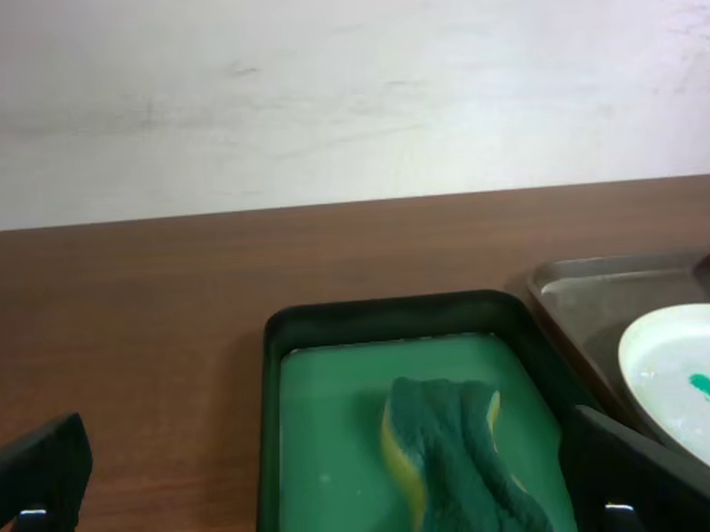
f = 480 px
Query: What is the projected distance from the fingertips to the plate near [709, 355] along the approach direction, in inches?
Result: 8.2 in
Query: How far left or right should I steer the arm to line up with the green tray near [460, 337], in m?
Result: 0.103 m right
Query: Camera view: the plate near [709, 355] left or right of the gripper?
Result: right
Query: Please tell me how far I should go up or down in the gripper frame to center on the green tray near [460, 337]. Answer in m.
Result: 0.141 m down
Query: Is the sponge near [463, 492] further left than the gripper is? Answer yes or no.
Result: no
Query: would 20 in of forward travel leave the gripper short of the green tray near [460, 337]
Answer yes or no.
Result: no
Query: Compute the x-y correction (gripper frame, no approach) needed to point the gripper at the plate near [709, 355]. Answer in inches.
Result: 10.8 in right and 5.3 in down
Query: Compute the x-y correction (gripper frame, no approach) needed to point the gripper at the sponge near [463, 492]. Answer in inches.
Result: 2.6 in right and 5.1 in down
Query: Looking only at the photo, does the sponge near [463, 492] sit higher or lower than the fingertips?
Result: lower
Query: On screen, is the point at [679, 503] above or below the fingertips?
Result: below
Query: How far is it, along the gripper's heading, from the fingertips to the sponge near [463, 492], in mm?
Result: 91 mm
